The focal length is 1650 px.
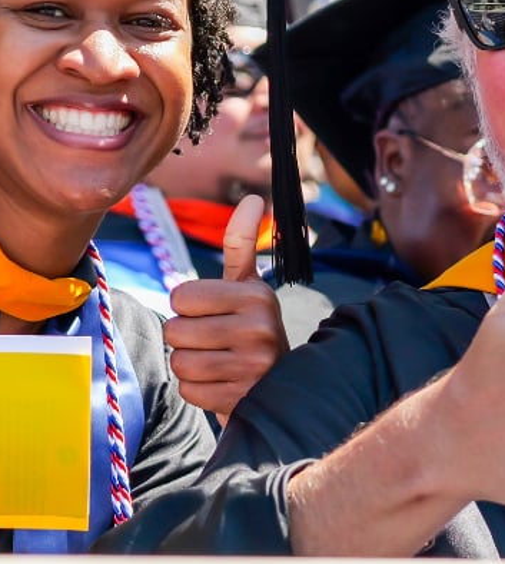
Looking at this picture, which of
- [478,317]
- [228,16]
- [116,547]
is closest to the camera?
[116,547]

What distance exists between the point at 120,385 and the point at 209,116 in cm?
59

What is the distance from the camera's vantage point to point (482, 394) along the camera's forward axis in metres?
1.63

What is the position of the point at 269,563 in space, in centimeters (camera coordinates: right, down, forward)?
(1, 15, 90)

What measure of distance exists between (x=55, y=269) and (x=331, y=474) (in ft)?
3.37

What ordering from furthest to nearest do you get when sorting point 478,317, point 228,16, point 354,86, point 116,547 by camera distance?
1. point 354,86
2. point 228,16
3. point 478,317
4. point 116,547

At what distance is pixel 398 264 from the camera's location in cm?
399

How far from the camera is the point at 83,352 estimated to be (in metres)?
2.25

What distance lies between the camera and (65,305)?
8.86 ft

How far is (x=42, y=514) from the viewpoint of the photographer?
7.55 feet

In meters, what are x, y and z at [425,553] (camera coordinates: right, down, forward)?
(0.21, 0.33, 2.05)

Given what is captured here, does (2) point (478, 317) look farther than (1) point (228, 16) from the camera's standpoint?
No

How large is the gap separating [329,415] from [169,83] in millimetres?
724

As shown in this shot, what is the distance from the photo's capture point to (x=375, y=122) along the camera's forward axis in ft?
13.4

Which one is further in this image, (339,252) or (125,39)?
(339,252)

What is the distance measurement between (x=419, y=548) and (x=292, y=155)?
105 centimetres

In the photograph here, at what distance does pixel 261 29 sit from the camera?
4450 mm

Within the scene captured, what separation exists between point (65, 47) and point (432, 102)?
153cm

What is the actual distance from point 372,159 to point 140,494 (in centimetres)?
169

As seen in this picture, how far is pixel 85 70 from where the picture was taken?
2.53 m

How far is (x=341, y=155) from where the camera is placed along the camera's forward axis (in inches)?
166

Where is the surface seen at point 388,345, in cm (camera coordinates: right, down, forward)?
(19, 9, 231)
